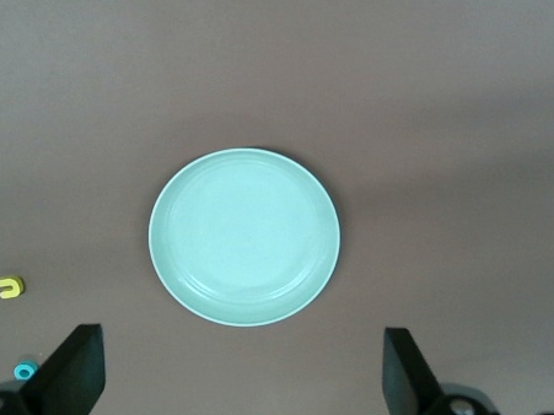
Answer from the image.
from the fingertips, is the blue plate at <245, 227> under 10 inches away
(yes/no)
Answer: No
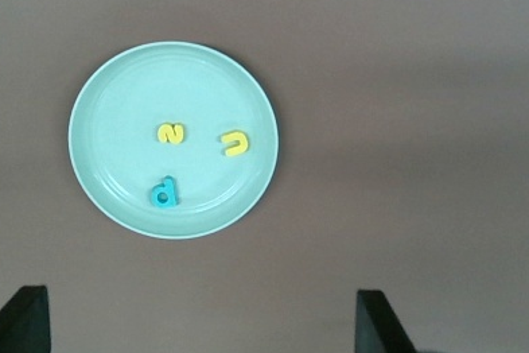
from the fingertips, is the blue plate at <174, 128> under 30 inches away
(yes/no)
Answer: Yes
